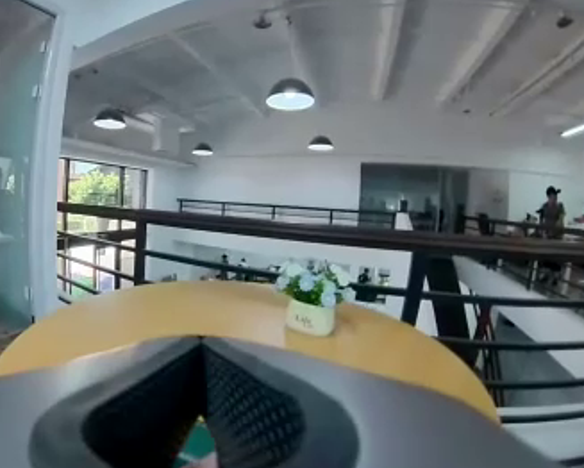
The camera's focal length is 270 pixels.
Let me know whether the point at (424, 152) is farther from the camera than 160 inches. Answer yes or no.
yes
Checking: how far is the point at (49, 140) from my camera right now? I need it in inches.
roughly 41.8 inches
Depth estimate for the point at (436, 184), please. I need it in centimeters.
roughly 530.4 centimeters
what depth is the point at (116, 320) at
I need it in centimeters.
roughly 52.5 centimeters
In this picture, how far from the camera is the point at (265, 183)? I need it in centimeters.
roughly 601.2 centimeters
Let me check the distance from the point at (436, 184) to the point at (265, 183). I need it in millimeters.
roughly 3522 millimeters
